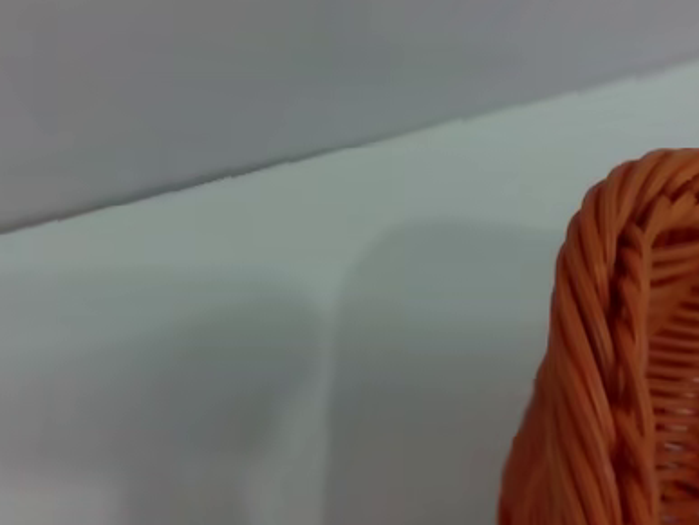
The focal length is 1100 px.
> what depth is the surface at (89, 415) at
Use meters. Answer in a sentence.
Along the camera's viewing axis, the surface at (89, 415) is 0.299m out.
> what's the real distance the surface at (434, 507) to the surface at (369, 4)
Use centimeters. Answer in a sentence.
The surface at (434, 507) and the surface at (369, 4) sit about 13.5cm from each other.
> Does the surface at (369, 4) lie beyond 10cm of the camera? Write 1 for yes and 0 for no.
1
